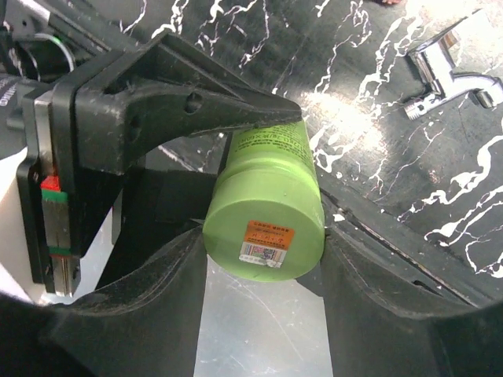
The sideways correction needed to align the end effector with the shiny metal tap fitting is 162 mm to the right.
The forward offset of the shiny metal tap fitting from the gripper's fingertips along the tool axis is 180 mm.
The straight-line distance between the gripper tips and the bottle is 17 mm.
